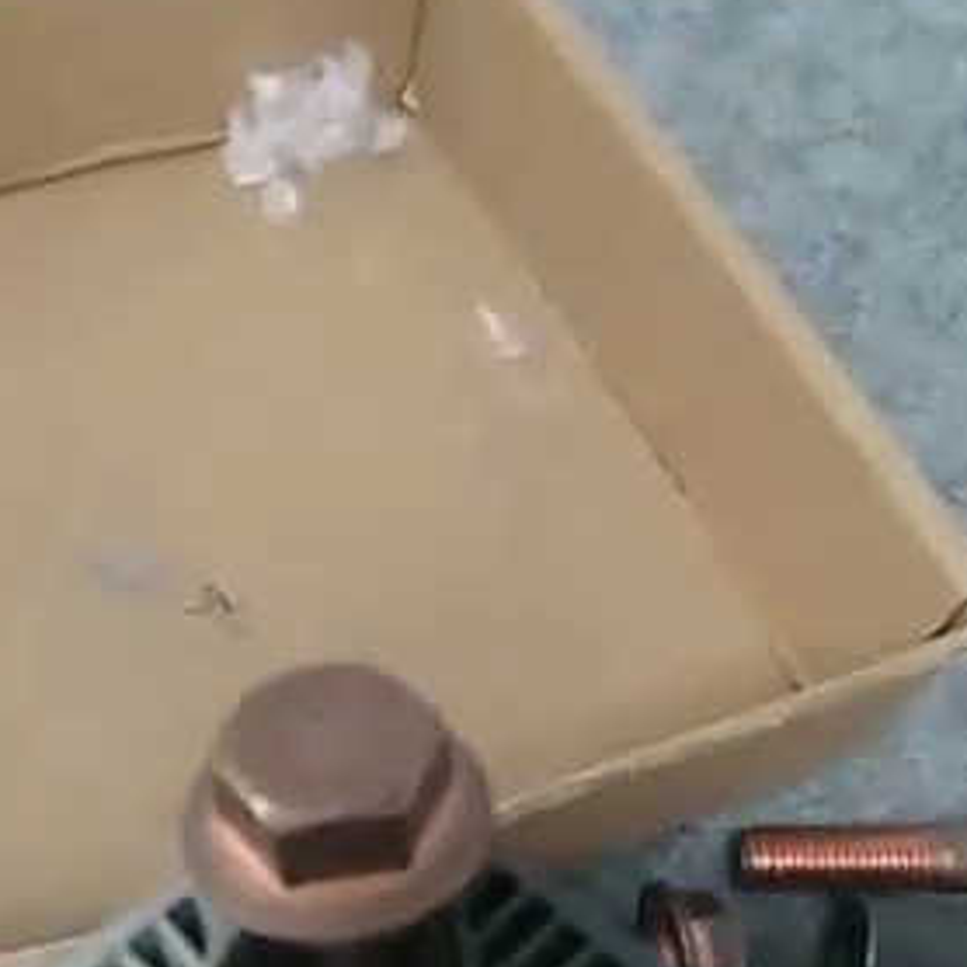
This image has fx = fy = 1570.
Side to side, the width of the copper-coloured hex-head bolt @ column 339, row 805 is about 2.1 centimeters.
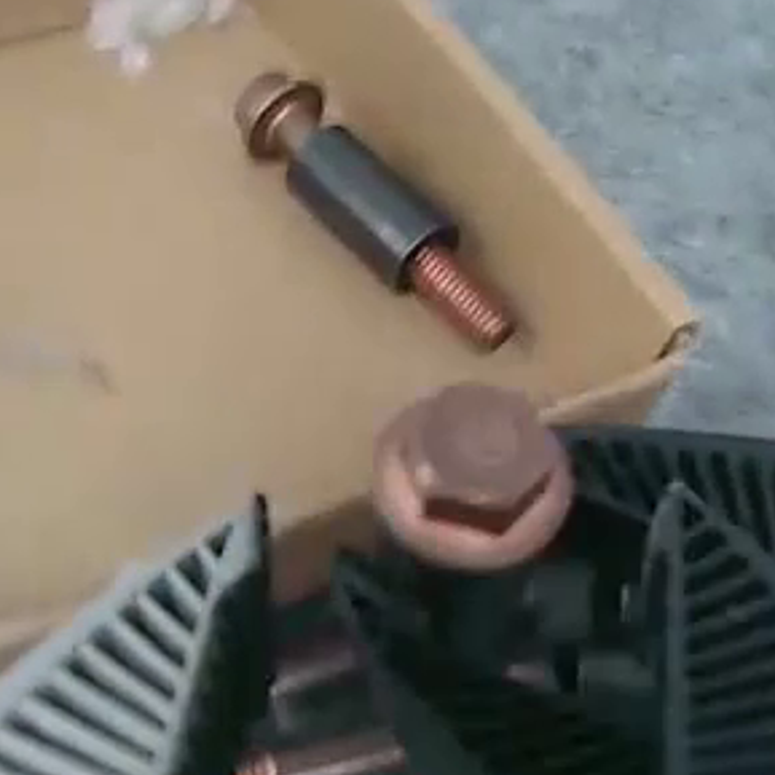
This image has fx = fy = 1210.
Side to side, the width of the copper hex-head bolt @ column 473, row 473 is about 2.1 centimeters.
